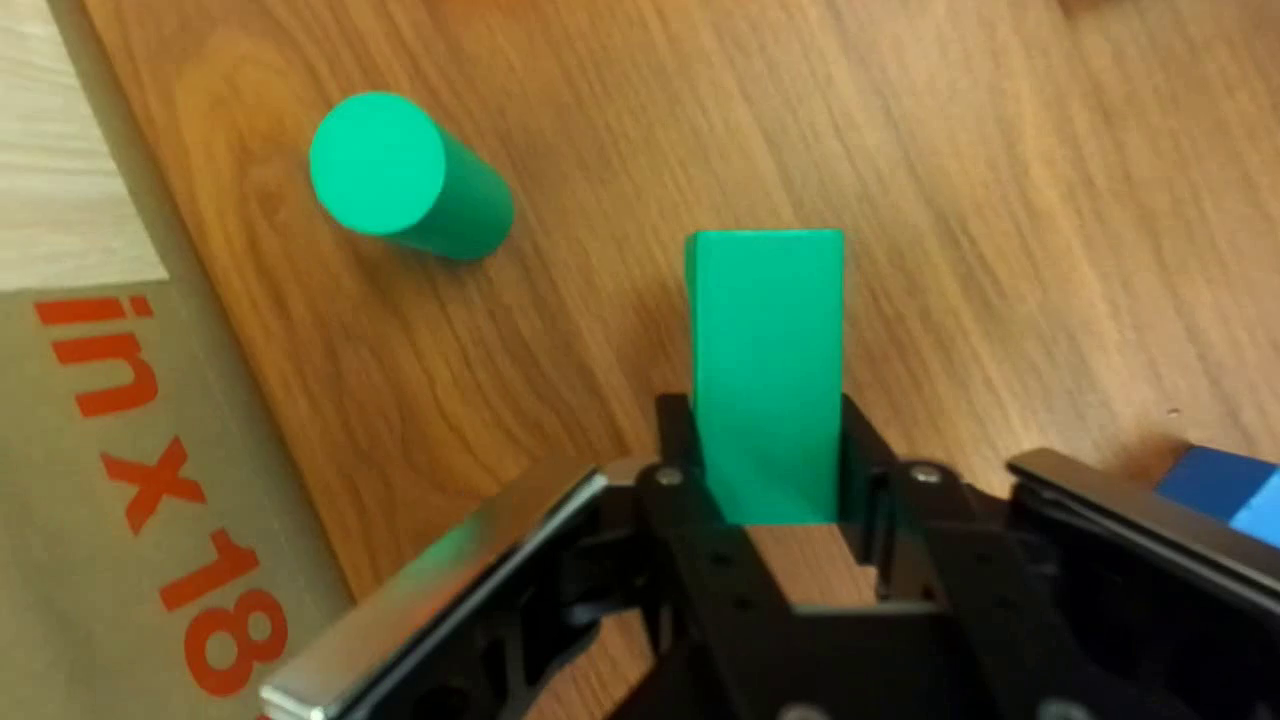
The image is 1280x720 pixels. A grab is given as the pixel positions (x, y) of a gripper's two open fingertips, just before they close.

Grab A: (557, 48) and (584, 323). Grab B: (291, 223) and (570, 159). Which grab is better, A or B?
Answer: B

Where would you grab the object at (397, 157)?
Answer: [[383, 283], [475, 97]]

